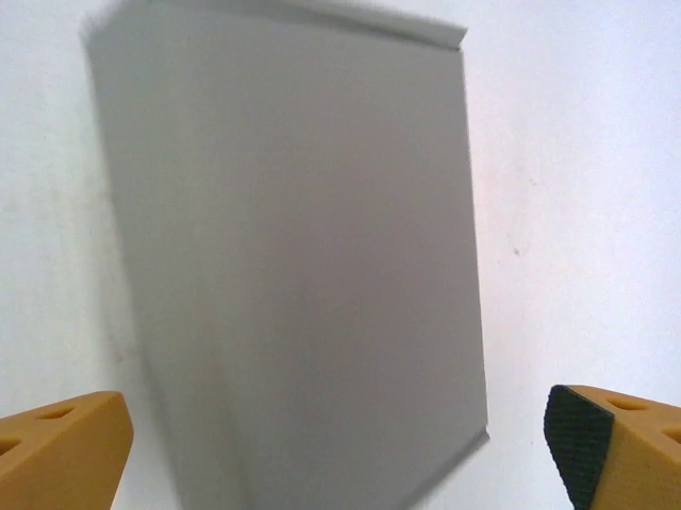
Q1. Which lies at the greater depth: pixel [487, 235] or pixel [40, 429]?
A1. Pixel [487, 235]

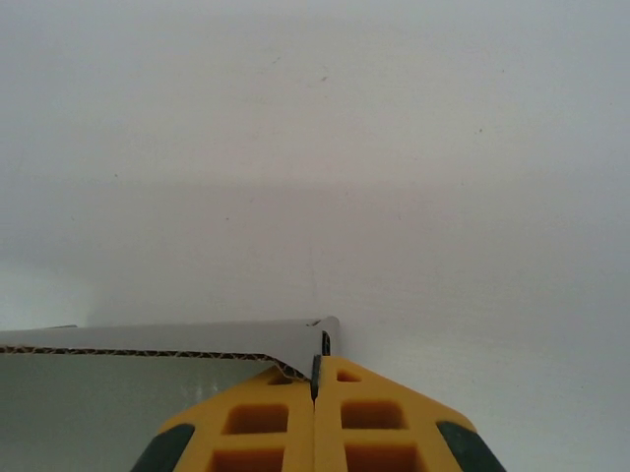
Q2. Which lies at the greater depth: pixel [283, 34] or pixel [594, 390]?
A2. Pixel [283, 34]

